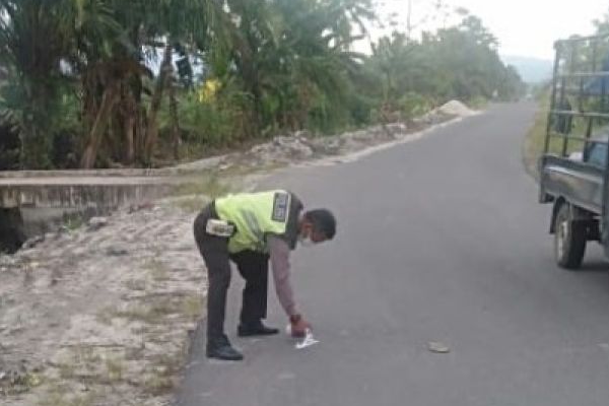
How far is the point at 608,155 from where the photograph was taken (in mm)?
9841

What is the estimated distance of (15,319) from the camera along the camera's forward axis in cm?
943

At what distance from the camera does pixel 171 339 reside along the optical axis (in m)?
8.34

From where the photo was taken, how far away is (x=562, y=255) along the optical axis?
11558mm

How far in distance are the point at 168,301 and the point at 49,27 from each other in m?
17.0

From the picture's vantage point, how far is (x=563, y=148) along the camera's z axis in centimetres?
1219

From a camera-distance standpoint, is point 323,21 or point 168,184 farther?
point 323,21

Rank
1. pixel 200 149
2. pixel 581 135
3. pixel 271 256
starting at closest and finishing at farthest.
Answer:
pixel 271 256 → pixel 581 135 → pixel 200 149

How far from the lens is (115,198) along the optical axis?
22.4 m

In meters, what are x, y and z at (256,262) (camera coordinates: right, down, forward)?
(-0.34, 0.41, 8.00)

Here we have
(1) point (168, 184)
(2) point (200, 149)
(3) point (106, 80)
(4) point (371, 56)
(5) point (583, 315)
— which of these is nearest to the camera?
(5) point (583, 315)

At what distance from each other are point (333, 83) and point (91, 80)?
41.5 feet

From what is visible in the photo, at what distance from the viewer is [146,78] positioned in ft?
99.7

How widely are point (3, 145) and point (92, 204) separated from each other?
10699mm

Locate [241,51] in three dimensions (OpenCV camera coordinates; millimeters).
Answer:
(-1785, -4267, 31881)

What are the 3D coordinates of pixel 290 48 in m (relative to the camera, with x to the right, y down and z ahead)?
(-0.45, -5.12, 37.52)

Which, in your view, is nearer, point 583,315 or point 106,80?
point 583,315

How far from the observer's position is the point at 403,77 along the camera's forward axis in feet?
218

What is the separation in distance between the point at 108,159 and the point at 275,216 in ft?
75.1

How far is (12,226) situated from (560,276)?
15558mm

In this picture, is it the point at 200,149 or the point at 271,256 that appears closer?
the point at 271,256

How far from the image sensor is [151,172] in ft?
86.1

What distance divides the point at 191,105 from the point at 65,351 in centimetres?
3039
